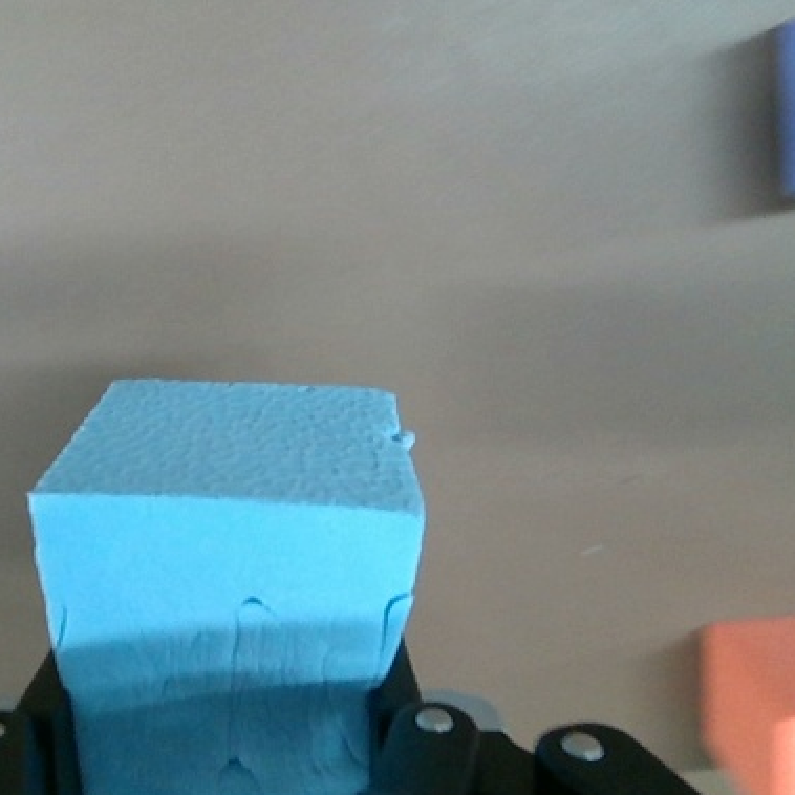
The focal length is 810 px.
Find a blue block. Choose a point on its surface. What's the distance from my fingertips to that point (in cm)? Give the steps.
Where the fingertips would meet: pixel (232, 651), depth ~ 16.4 cm
Blue block: pixel (227, 529), depth ~ 11.6 cm
Forward = object depth - fingertip depth = 11.6 - 16.4 = -4.8 cm
Right of the fingertips ~ 0.2 cm
Down from the fingertips ~ -3.5 cm
Total distance = sqrt(forward**2 + right**2 + down**2) = sqrt((-4.8)**2 + 0.2**2 + (-3.5)**2) = 5.9 cm
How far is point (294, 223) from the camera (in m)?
0.305
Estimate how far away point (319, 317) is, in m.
0.315
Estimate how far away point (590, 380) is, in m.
0.316
